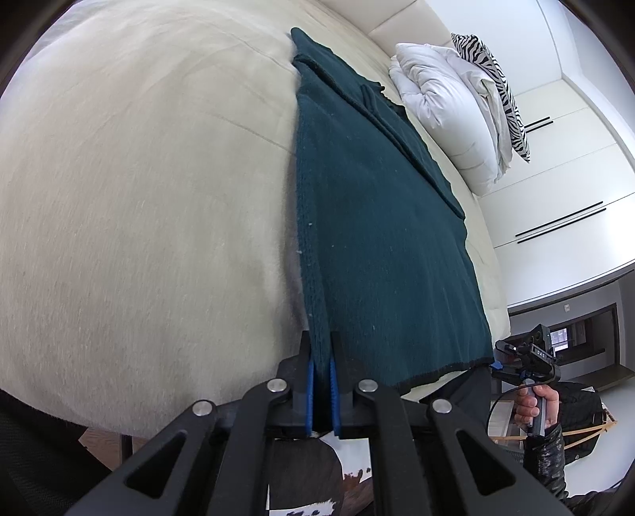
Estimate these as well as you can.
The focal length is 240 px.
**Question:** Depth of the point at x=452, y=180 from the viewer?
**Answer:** 22.7 inches

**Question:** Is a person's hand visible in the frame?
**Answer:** Yes, a hand is gripping a device at the lower right.

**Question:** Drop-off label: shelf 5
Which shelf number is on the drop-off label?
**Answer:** Shelf 5

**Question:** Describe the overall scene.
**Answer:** A wide-angle view of a bedroom shows a bed with a cream cover and a dark teal cloth lying on it, its near edge at the black gripper. Bunched white bedding and a zebra-print pillow sit at the far end beside white cabinets. A person's hand holds another device on the right.

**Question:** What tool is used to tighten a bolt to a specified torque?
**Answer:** A torque wrench

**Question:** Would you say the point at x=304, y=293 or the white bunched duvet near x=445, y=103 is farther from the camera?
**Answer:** the white bunched duvet near x=445, y=103

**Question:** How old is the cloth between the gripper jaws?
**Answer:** I can't tell its age from a photo.

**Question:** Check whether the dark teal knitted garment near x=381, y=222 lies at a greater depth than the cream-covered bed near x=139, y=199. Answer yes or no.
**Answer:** yes

